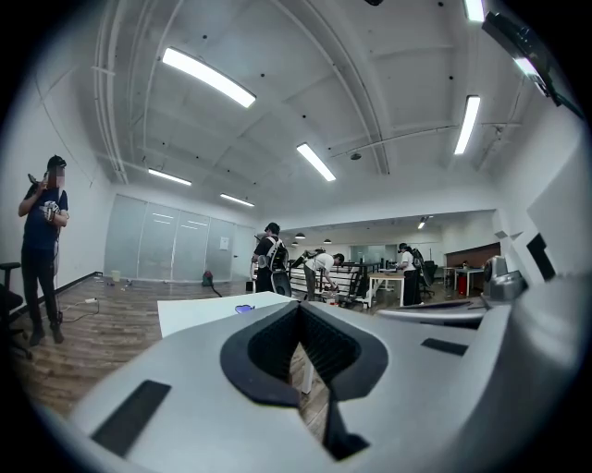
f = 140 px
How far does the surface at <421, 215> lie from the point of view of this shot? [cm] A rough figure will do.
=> about 264 cm
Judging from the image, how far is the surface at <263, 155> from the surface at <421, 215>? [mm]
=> about 4228 mm
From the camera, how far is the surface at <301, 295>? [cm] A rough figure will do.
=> about 405 cm
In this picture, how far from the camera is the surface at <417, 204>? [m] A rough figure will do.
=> about 2.72 m
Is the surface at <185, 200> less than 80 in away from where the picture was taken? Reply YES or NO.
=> NO
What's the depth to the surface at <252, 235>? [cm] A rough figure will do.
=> about 602 cm
